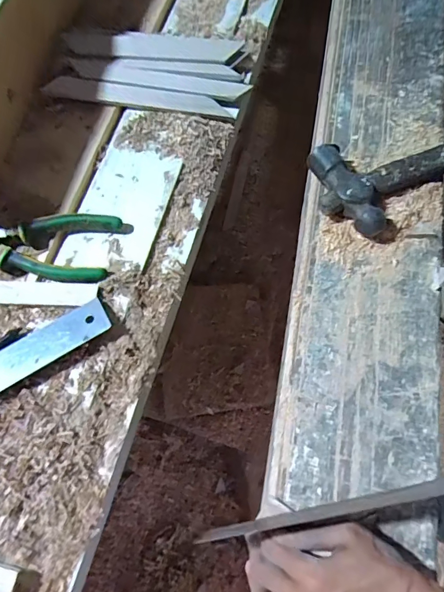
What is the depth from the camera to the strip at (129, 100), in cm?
48.4
